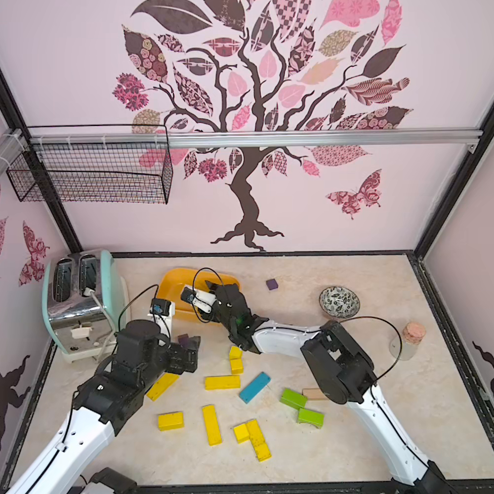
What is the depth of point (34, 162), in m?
0.943
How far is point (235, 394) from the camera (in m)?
0.916
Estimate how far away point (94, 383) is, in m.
0.547
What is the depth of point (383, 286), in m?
1.147
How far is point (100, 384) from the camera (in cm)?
54.7
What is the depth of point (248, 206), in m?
1.153
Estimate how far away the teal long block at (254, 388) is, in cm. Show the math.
Real span ≈ 9.3 cm
Edge pixels: (241, 400), (267, 375)
Span in the image = √((267 − 241)² + (400 − 375)²) = 36 px
Focal length ≈ 360 px
Depth = focal length × real span ÷ span in the image = 360 × 9.3 ÷ 36 = 93.0 cm
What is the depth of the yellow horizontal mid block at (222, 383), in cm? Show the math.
Real span ≈ 9.6 cm
Edge pixels: (204, 383), (241, 383)
Span in the image = 241 − 204 = 37 px
Depth = focal length × real span ÷ span in the image = 360 × 9.6 ÷ 37 = 93.4 cm
